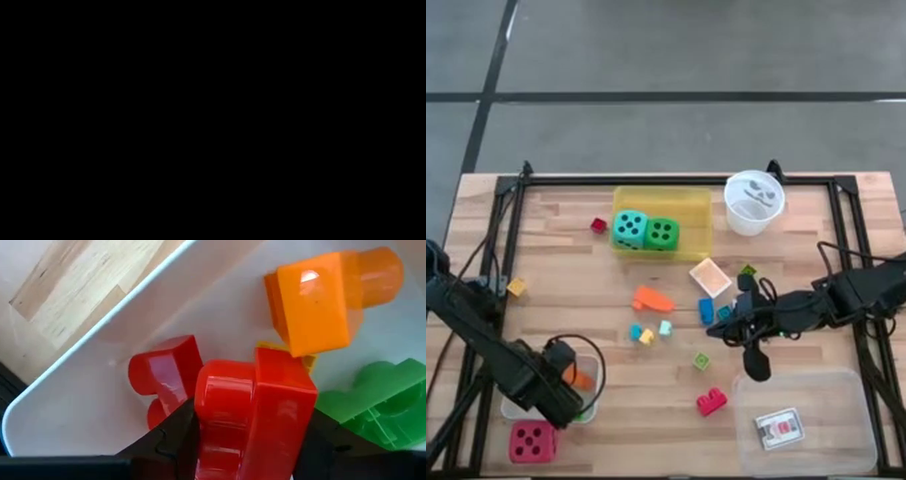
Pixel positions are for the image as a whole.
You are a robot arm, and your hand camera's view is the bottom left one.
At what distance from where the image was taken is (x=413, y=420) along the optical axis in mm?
113

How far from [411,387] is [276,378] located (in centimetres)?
8.4

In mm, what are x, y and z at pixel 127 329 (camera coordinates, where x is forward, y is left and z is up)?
(151, 54, 19)

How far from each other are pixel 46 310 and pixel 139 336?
0.068 m

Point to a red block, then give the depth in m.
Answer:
(252,416), 0.077 m

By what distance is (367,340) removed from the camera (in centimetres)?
13.7

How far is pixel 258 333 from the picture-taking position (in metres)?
0.148

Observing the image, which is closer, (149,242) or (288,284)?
(288,284)

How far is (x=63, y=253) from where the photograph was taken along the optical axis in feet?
0.487

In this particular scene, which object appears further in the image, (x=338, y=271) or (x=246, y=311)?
(x=246, y=311)

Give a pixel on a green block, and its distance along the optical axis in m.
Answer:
(383,402), 0.113 m

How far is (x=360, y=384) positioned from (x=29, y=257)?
21.4cm

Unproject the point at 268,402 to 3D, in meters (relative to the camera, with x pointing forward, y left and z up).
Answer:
(0.073, -0.017, -0.013)

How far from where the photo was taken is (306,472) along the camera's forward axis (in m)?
0.077

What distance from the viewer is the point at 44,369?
0.179 meters

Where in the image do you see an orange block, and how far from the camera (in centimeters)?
(324, 296), 7.4 centimeters

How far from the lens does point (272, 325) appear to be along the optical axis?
14.5 cm

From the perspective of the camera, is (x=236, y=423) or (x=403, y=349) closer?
(x=236, y=423)

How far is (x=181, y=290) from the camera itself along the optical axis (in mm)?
144

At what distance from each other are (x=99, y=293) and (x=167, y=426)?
118mm
